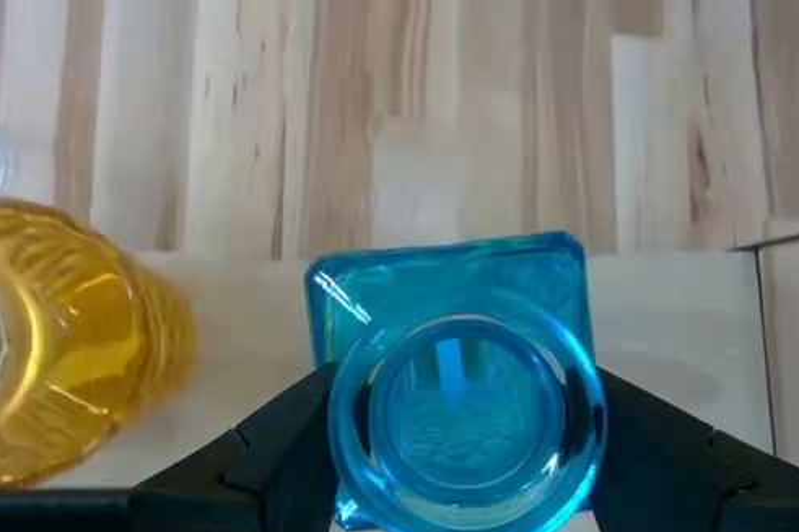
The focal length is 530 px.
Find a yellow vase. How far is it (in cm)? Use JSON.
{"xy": [46, 340], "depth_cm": 11.5}
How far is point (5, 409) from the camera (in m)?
0.108
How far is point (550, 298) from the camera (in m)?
0.106
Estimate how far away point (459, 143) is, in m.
0.279
